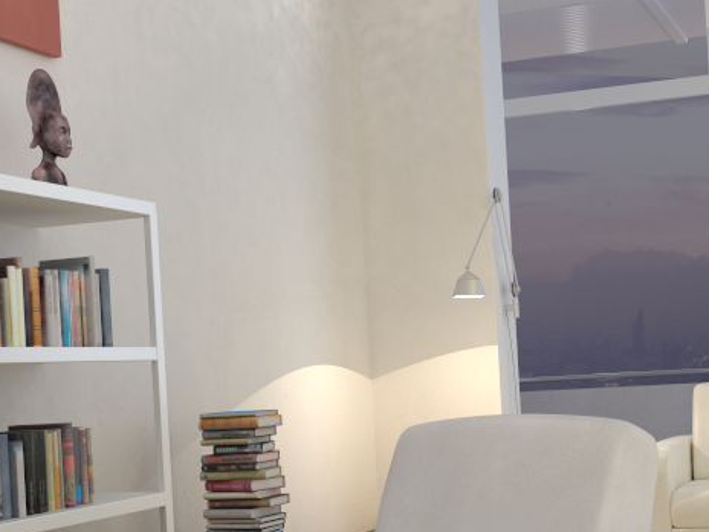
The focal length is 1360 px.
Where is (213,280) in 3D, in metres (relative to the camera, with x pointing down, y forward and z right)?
(0.06, 5.69, -0.58)

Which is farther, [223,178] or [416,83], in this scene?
[416,83]

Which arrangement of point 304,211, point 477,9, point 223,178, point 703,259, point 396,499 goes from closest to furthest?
1. point 396,499
2. point 223,178
3. point 304,211
4. point 477,9
5. point 703,259

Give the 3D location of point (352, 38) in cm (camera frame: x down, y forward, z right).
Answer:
(-120, 730, -1)

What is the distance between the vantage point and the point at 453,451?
3006mm

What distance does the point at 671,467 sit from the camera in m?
6.02

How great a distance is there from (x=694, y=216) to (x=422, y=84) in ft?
26.7

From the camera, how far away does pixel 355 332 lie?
276 inches

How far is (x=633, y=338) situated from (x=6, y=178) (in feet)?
36.7

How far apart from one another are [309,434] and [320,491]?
0.95ft

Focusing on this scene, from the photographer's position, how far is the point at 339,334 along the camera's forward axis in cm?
684

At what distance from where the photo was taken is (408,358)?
708 cm

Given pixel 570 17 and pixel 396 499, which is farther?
pixel 570 17

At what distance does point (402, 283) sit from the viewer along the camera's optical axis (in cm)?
712

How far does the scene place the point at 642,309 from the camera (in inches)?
562

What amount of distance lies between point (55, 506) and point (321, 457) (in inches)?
106

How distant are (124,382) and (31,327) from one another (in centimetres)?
113

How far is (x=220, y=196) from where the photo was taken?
5.82 m

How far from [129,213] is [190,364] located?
1.25 meters

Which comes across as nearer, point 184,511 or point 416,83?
point 184,511

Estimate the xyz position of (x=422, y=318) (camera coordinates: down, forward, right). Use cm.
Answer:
(28, 706, 36)

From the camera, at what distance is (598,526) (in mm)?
2676

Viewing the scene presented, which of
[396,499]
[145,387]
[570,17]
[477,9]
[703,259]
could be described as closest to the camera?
[396,499]
